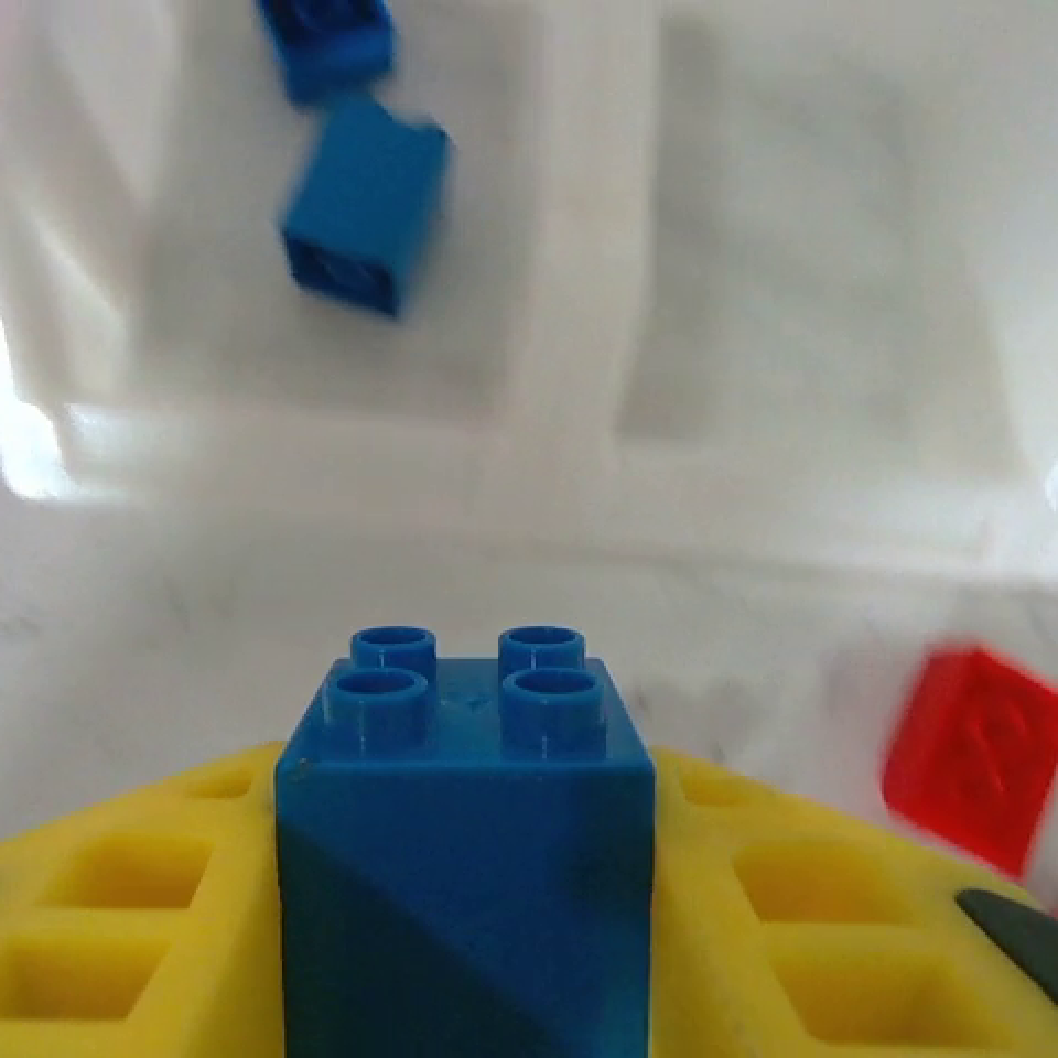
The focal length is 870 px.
Operator: For a person standing opposite the camera and facing it, which side of the blue lego at x=466, y=799 is the red lego at x=984, y=728 on from their point of view, right or left?
Robot: Left
Operator: Suppose two copies of the small blue plastic brick at x=358, y=225 slid sideways at the same speed in opposite directions. Which way, left or right, is the one that exits the photo last going?
Robot: Right
Operator: Plotting raw top-origin pixel (x, y) centers on a standard y-up chart, which point sits nearer the chart's bottom, the small blue plastic brick at x=358, y=225 or the red lego at x=984, y=728?
Robot: The small blue plastic brick
Operator: In a mirror-image copy of the picture, is the blue lego at x=466, y=799 farther right than the red lego at x=984, y=728?
Robot: Yes
Operator: A robot must reject the incorrect claim about distance to the camera. Which does it reject: the small blue plastic brick at x=358, y=225 is nearer or the blue lego at x=466, y=799 is nearer?
Robot: The small blue plastic brick is nearer
Operator: Does `assert z(the blue lego at x=466, y=799) >= z(the small blue plastic brick at x=358, y=225)` pass, with z the distance along the camera's optical axis?
Robot: No
